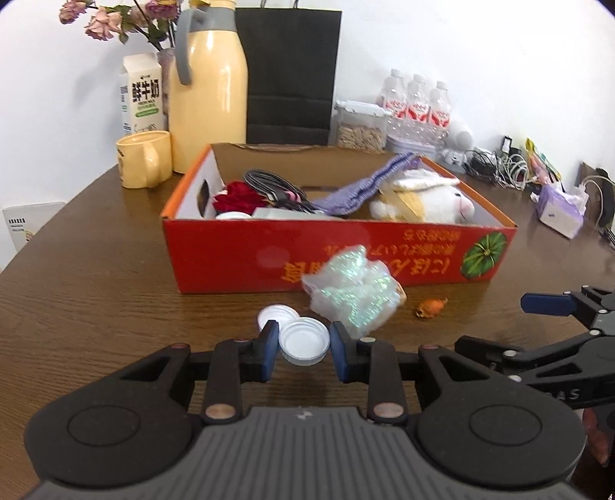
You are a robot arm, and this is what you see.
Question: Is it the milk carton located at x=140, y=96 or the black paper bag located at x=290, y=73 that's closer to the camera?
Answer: the milk carton

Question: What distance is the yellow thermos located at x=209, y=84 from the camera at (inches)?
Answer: 14.5 inches

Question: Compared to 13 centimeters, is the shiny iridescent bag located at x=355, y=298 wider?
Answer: no

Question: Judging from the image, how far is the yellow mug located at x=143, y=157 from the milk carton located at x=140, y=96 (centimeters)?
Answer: 19.4 centimeters

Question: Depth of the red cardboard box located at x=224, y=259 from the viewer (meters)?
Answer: 0.208 meters

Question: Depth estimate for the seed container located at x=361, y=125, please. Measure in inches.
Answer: 21.3 inches

